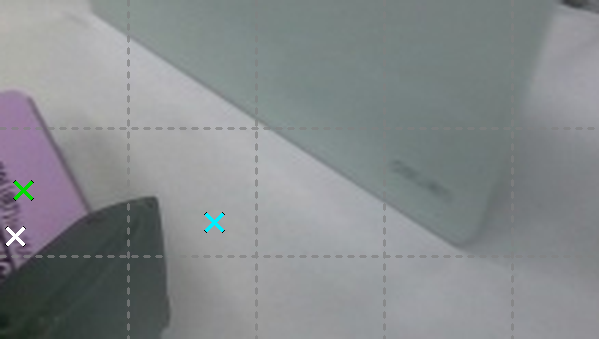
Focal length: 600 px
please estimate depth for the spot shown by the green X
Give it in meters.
0.175 meters

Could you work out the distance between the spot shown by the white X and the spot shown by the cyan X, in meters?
0.056 meters

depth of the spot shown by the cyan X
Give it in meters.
0.194 meters

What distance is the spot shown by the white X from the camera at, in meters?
0.164 meters

